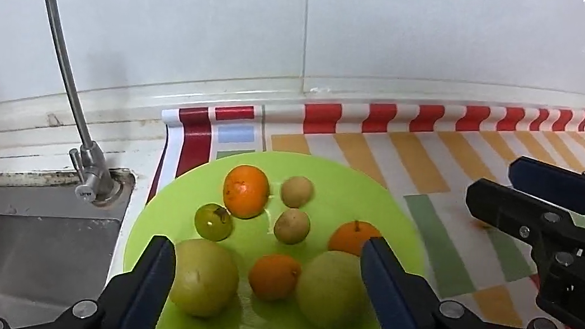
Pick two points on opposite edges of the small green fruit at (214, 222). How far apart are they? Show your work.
Real span ~ 3.0 cm
Opposite edges: (194, 222), (232, 222)
Span in the image = 232 - 194 = 38 px
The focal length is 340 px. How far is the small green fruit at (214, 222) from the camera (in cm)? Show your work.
Distance = focal length * real span / span in the image = 340 * 3.0 / 38 = 26.8 cm
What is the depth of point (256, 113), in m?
0.367
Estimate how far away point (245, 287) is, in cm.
22.8
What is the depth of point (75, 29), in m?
0.320
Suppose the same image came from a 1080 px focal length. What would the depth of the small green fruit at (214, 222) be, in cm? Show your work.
Distance = focal length * real span / span in the image = 1080 * 3.0 / 38 = 85.3 cm
